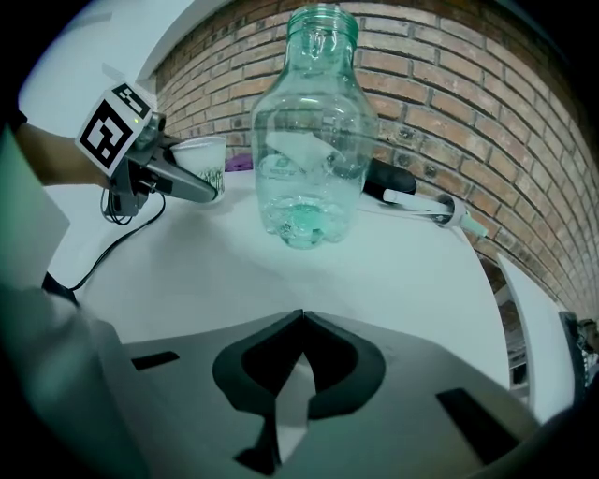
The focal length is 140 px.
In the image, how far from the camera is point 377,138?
274mm

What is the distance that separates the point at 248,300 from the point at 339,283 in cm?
8.7

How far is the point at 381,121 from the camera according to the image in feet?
0.803

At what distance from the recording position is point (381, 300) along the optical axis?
0.121m

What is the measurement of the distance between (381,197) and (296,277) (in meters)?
0.263

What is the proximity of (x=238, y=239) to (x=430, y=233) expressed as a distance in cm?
31.4

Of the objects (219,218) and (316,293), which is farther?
(219,218)

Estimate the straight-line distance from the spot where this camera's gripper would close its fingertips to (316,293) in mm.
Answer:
28

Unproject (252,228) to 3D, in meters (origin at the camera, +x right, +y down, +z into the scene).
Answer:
(-0.071, -0.020, 0.187)

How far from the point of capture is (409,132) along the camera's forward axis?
23.0cm

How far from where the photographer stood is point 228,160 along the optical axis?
0.399m

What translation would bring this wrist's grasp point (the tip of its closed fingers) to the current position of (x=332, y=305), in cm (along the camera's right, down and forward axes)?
(3.2, 0.2, 1.1)

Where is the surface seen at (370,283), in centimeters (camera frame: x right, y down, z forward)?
(6.7, 4.1, 13.4)

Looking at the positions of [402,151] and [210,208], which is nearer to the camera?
[210,208]

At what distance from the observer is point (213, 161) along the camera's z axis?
148 mm

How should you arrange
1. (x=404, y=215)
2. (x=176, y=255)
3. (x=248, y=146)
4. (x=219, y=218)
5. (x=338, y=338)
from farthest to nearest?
(x=248, y=146) > (x=404, y=215) > (x=219, y=218) > (x=176, y=255) > (x=338, y=338)

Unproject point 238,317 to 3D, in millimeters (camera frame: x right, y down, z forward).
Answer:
(-55, 62, 104)

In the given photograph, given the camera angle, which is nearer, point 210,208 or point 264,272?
point 264,272

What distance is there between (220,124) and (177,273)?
60.9 cm

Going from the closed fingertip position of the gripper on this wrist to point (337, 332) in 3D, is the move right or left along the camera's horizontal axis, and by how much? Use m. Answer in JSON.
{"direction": "right", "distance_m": 0.027}

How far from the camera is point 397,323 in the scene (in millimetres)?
104

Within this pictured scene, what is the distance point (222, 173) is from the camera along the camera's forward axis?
0.172 meters

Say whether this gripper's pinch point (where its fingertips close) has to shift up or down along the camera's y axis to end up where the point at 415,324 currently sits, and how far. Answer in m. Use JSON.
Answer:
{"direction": "down", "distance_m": 0.023}

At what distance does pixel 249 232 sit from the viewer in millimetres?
181

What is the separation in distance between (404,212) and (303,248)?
0.231 metres

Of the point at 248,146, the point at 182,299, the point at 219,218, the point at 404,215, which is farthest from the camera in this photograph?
the point at 248,146

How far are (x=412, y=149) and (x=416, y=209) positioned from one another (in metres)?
0.166
